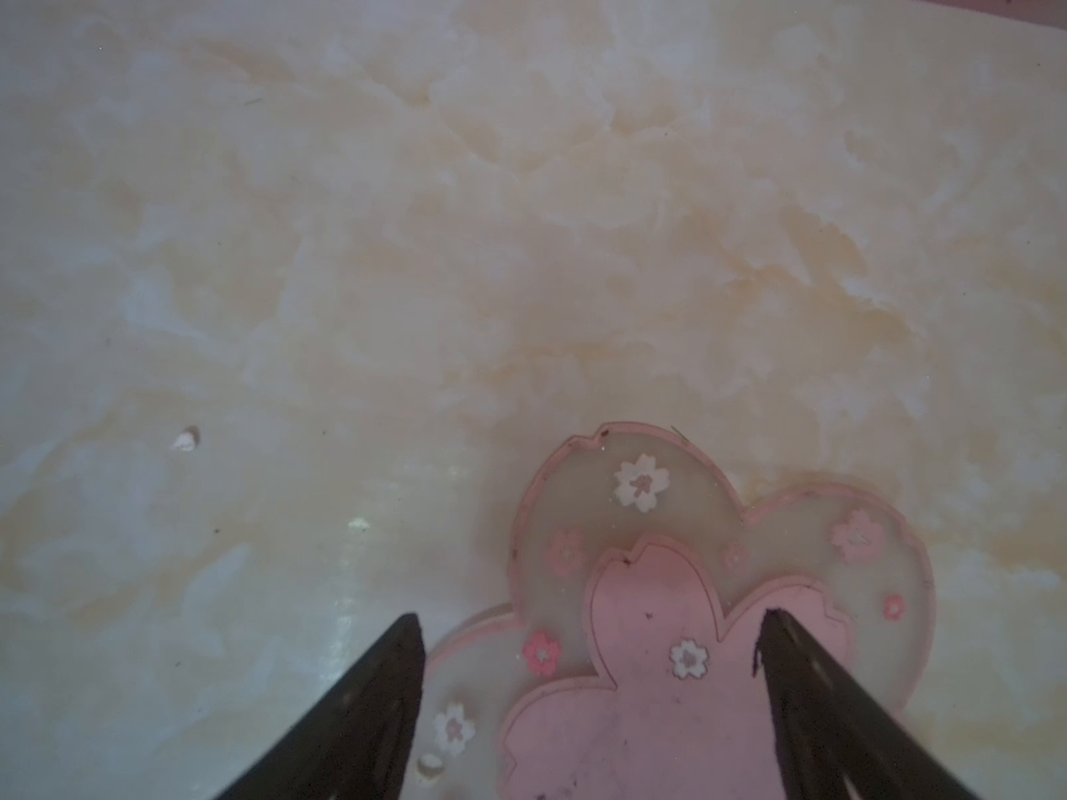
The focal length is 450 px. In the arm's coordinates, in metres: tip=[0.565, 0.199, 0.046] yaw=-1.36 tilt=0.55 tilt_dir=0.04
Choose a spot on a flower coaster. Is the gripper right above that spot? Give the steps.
Flower coaster: pixel (596, 693)
Going straight down, the gripper lands at: (579, 598)
Offset right in the picture: about 0.005 m
Offset up in the picture: about -0.024 m
Picture right, in the arm's axes = (cos(yaw), sin(yaw)) = (cos(-1.36), sin(-1.36)) = (0.209, -0.978)
Picture up, in the arm's axes = (-sin(yaw), cos(yaw)) = (0.978, 0.209)
Move = offset right * picture right + offset up * picture up = 0.005 * (0.209, -0.978) + (-0.024) * (0.978, 0.209) = (-0.022, -0.010) m
Target = tip + move = (0.565, 0.199) + (-0.022, -0.010) = (0.543, 0.189) m
Length of the move = sqrt((-0.022)^2 + (-0.010)^2) = 0.024 m
Lined up (within 0.02 m)? 0.024 >= 0.02, so no
